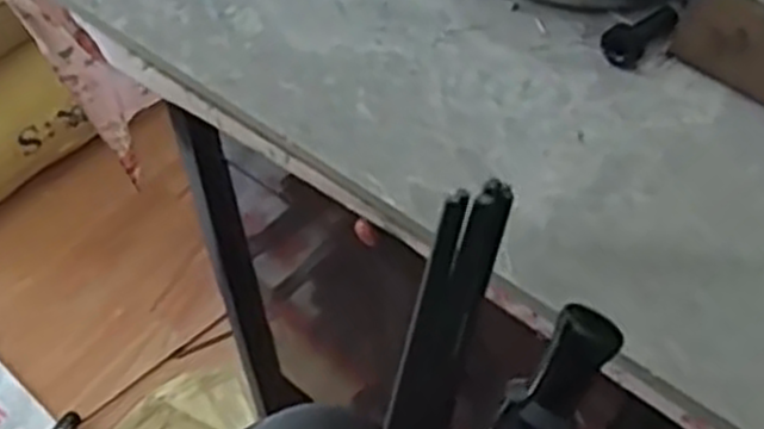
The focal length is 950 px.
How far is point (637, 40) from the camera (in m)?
0.414
